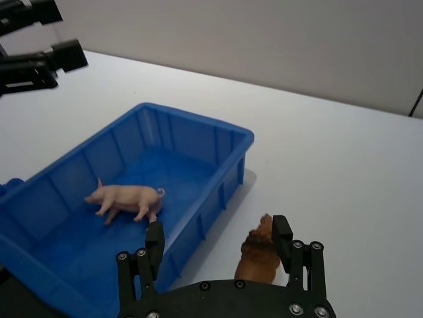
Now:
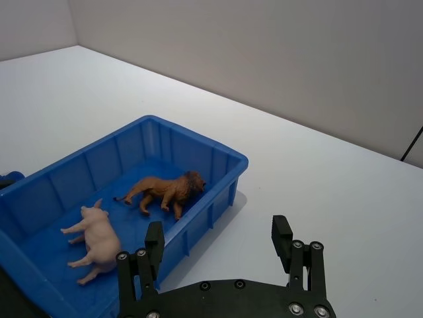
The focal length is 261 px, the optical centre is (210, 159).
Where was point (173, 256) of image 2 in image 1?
[189, 242]
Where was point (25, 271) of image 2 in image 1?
[37, 275]
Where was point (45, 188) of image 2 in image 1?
[47, 190]
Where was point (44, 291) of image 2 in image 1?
[60, 293]
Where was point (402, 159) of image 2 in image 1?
[410, 114]
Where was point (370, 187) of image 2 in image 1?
[382, 148]
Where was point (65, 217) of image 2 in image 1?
[72, 218]
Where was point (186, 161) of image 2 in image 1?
[188, 145]
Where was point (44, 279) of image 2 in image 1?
[58, 281]
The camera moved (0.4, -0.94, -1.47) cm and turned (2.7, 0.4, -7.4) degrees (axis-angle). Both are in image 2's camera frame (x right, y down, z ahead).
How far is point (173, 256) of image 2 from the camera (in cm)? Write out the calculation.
Match in image 1: (189, 242)
Lens distortion: small
Without the rotation = (189, 242) rotated by (-2.7, -0.4, 7.4) degrees = (175, 252)
Shift in y = 252 - 256 = -4 px, too small to triangulate
Depth: about 26.8 cm
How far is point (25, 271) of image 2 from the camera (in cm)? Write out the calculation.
Match in image 1: (37, 275)
Lens distortion: small
Without the rotation = (37, 275) rotated by (-2.7, -0.4, 7.4) degrees = (16, 266)
Shift in x = 16 - 25 = -9 px, too small to triangulate
Depth: about 20.6 cm
